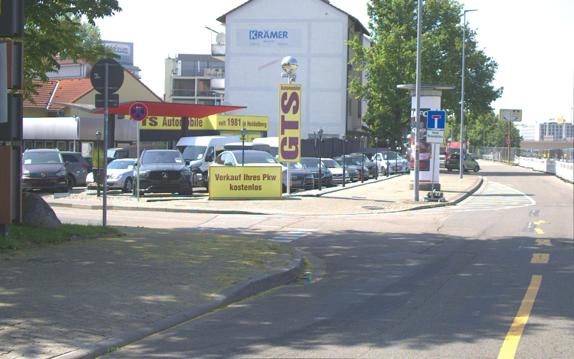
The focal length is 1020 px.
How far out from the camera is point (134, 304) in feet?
33.9

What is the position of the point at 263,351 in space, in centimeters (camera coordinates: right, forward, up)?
(-18, 848, -144)

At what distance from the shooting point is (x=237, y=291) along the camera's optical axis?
1148cm

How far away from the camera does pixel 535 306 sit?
1073cm

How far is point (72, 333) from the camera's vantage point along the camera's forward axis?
28.8ft

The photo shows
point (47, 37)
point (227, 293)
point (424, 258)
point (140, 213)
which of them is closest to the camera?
point (227, 293)

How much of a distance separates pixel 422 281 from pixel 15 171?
5.81 meters

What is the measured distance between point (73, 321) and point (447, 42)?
237 feet

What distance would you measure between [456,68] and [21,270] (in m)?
69.6

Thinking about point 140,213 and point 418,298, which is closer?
point 418,298

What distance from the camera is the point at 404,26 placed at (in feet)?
261

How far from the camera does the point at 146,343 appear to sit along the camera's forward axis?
8.89m

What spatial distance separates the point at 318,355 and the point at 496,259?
7.87 m

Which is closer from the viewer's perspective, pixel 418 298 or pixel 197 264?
pixel 418 298

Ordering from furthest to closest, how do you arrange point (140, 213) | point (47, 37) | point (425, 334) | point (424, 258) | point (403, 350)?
point (140, 213) → point (47, 37) → point (424, 258) → point (425, 334) → point (403, 350)

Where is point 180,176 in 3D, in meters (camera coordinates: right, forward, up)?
(-3.62, 35.27, 0.00)

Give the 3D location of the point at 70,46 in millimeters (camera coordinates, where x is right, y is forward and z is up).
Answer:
(-4288, 20433, 2557)

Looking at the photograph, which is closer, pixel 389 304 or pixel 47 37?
pixel 389 304

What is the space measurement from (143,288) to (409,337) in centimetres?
344

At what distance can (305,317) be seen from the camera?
33.9ft

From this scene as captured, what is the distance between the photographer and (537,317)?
10.1 metres

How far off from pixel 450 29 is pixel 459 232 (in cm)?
6064

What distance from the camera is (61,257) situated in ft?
44.4
